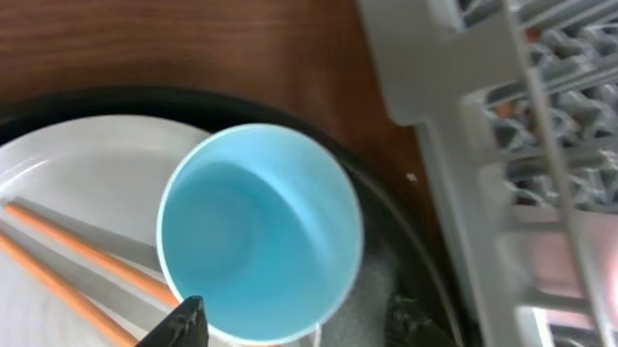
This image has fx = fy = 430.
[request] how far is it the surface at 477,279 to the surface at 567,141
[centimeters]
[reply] 16.5 cm.
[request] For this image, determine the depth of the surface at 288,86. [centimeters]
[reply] 26.9 cm.
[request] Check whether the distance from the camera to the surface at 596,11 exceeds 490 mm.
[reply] No.
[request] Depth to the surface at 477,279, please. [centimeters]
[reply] 25.8 cm.
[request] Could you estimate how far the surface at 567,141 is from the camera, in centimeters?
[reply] 34.7 cm.
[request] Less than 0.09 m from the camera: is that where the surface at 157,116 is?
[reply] No.
